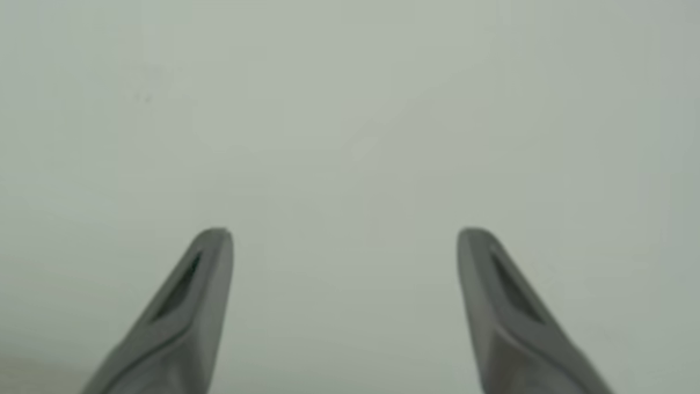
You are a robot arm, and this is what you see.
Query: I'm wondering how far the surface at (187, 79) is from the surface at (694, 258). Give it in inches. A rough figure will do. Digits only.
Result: 22
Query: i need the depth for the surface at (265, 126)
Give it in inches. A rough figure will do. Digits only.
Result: 25
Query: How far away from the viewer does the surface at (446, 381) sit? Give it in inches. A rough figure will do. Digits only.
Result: 25
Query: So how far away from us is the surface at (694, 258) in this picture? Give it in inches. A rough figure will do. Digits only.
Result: 23
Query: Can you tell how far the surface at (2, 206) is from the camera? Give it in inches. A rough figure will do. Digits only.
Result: 27
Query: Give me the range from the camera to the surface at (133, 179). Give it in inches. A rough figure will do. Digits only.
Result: 26
